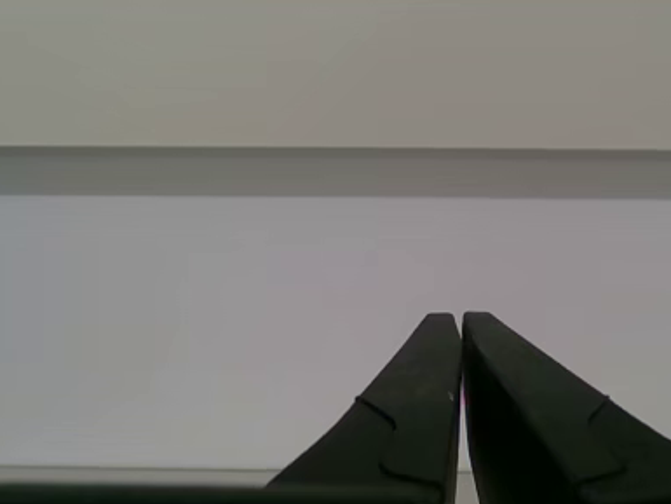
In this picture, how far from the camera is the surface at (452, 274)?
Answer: Approximately 479 mm.
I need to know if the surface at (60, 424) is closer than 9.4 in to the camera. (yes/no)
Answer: No.
